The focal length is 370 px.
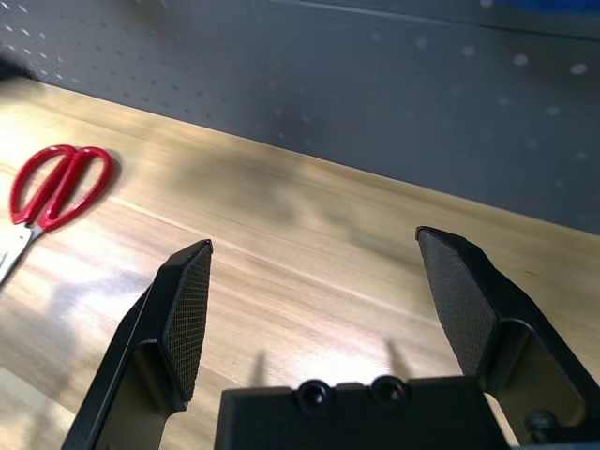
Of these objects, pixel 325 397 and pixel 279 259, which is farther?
pixel 279 259

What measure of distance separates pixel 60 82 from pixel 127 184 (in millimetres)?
173

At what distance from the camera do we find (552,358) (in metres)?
0.071

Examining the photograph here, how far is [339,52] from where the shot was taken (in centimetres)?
22.1

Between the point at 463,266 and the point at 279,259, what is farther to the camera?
the point at 279,259

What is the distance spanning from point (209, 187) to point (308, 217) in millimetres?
89

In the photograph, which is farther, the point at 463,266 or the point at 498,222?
the point at 498,222

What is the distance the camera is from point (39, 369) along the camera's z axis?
0.799ft

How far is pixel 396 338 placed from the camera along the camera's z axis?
23.1 cm

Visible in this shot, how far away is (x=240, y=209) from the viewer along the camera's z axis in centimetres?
29.4

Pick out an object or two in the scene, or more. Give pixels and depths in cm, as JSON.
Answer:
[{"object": "red-handled scissors", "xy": [47, 218], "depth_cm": 29.8}]

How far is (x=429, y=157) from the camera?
25.8 cm

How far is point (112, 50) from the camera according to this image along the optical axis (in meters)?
0.305

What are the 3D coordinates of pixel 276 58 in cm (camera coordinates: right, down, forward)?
(-1.4, -11.1, 24.4)

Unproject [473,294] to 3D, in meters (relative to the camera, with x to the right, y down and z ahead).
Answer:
(0.044, 0.017, 0.091)

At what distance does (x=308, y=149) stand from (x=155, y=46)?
0.142 metres

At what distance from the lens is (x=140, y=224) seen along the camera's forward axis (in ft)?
0.970

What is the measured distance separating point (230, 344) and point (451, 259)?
6.83 inches
